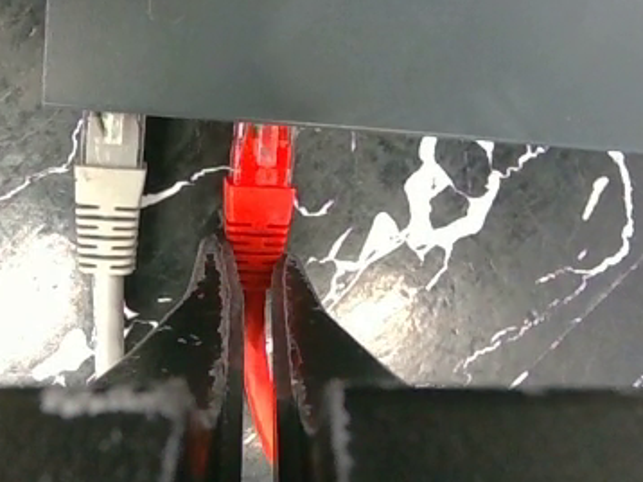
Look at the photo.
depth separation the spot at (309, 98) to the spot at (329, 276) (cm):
3.9
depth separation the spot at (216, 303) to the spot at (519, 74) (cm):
2.3
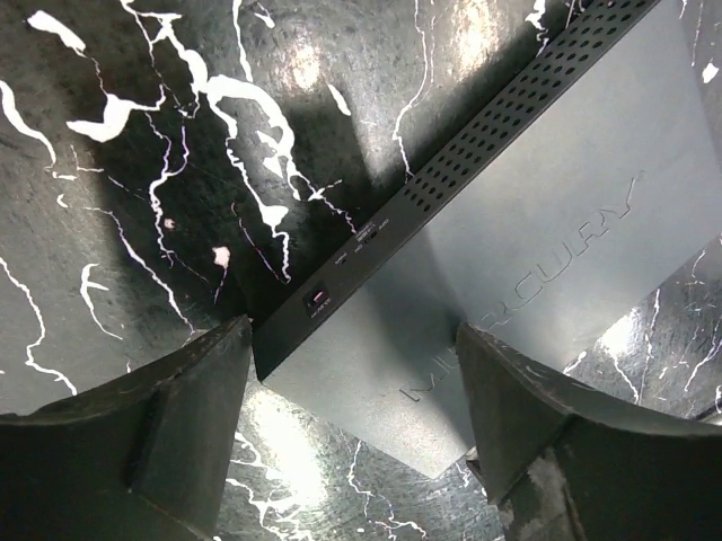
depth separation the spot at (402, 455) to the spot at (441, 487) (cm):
6.5
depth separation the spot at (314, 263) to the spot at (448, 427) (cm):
2.2
